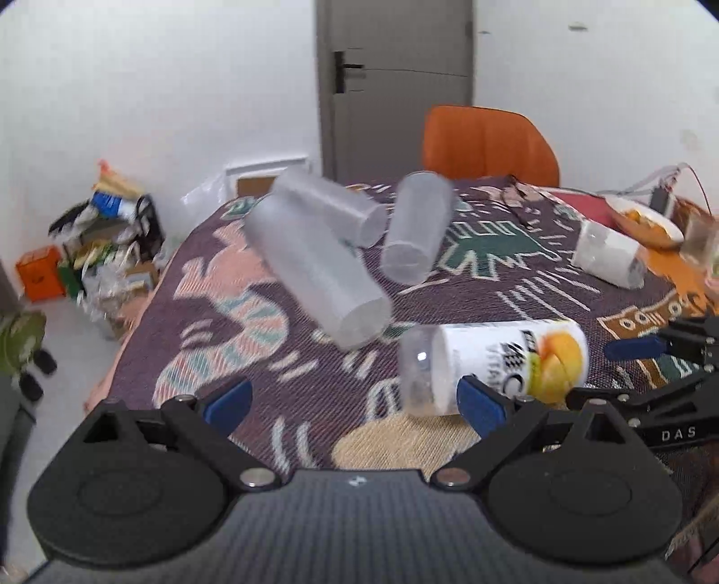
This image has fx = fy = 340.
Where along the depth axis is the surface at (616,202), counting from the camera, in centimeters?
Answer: Depth: 53.0 cm.
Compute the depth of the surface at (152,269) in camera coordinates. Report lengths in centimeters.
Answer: 118.3 cm or so.
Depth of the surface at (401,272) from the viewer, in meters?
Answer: It's about 0.337 m away.
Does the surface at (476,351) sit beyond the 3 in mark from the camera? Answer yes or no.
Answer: Yes.
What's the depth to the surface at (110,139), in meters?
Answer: Its depth is about 1.310 m.
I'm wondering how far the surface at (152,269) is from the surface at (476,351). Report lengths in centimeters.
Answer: Roughly 135.6 cm in a straight line.
